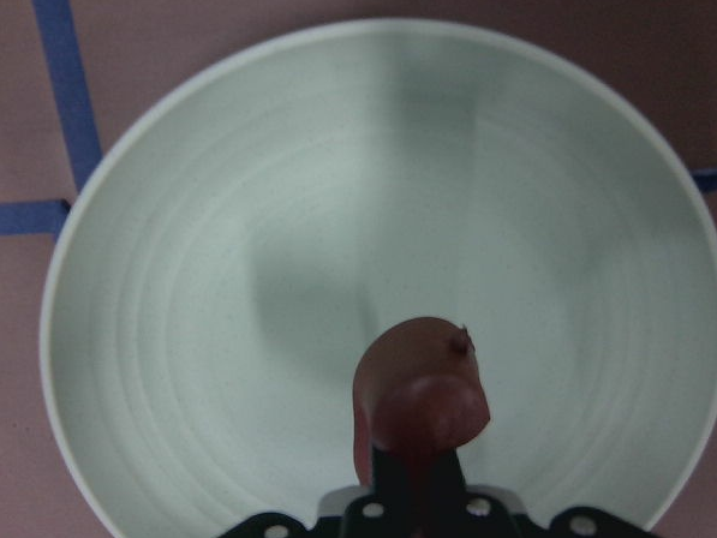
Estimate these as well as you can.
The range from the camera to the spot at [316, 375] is 20.2 centimetres.
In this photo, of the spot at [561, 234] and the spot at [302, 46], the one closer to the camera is the spot at [302, 46].
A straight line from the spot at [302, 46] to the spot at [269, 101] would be 1.9 centimetres long.
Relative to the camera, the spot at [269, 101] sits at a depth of 16.9 centimetres.
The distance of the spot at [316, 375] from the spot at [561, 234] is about 9.9 centimetres.
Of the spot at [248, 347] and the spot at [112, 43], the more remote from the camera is the spot at [248, 347].
